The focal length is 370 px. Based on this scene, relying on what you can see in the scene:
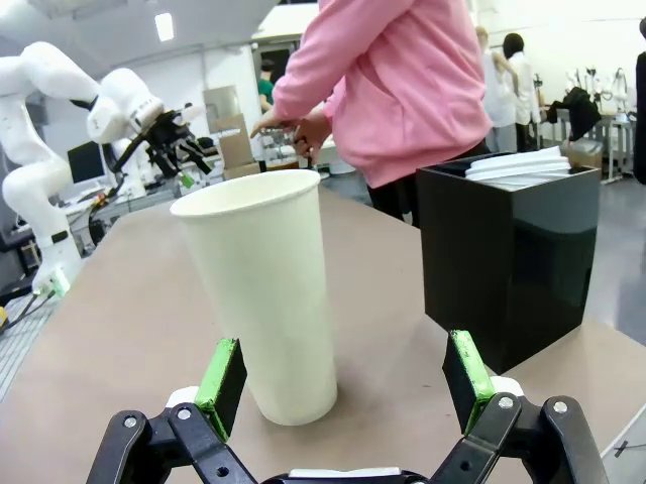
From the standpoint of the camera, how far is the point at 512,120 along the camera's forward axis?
113.04 inches

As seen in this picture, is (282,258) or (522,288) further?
(522,288)

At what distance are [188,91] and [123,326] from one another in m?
6.401

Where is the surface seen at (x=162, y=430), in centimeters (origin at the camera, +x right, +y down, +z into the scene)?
(-4.5, 5.0, 8.7)

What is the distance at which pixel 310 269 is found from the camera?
207 millimetres

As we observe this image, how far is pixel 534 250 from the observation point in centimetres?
21.9

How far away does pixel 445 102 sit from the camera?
0.599 metres

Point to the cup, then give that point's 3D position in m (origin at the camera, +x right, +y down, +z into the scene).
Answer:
(264, 292), at (-0.031, 0.022, 0.193)

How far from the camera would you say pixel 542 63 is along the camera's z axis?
415.8cm

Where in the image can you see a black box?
(505, 262)

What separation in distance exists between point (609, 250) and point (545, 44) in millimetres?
3749

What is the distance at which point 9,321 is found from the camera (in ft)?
2.522

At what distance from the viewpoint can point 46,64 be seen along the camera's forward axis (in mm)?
647

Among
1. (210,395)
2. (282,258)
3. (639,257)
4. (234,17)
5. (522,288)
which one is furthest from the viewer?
(234,17)

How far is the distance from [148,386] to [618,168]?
16.585ft

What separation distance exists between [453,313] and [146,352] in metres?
0.308

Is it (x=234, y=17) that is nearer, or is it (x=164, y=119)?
(x=164, y=119)

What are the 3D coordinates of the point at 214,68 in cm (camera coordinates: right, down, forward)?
(-191.5, -321.7, 573.3)

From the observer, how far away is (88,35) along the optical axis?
3.539 meters
